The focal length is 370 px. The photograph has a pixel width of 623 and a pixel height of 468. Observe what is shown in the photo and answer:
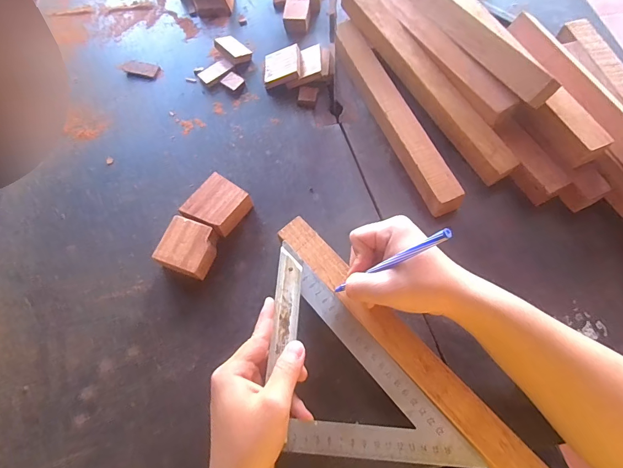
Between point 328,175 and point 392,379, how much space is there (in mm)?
250

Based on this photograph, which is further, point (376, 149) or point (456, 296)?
point (376, 149)

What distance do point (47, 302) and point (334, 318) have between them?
32.5 centimetres

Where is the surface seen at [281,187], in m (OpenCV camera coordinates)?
(-0.037, -0.057, 0.462)

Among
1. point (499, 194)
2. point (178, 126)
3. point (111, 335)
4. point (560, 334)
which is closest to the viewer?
point (560, 334)

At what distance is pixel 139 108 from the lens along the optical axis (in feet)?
1.733

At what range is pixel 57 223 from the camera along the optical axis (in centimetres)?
46.0

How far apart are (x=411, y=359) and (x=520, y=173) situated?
0.254 meters

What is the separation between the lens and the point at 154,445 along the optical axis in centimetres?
35.6

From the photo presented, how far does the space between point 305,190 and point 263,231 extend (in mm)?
75

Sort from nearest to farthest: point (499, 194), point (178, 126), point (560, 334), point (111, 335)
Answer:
point (560, 334)
point (111, 335)
point (499, 194)
point (178, 126)

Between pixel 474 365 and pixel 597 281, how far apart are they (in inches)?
6.39

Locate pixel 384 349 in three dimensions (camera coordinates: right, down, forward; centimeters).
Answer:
(6.9, 10.9, 35.1)

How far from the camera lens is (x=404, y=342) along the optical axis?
0.351m

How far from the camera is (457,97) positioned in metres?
0.446

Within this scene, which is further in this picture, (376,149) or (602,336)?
(376,149)

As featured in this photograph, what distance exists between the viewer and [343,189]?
0.459 m

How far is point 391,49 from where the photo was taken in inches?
18.90

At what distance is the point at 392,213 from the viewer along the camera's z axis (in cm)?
44.1

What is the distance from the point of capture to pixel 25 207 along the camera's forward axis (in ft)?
1.530

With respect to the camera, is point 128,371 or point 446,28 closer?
point 128,371

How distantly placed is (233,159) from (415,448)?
14.87 inches

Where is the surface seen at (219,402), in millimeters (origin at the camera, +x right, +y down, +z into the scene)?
(-75, 137, 303)
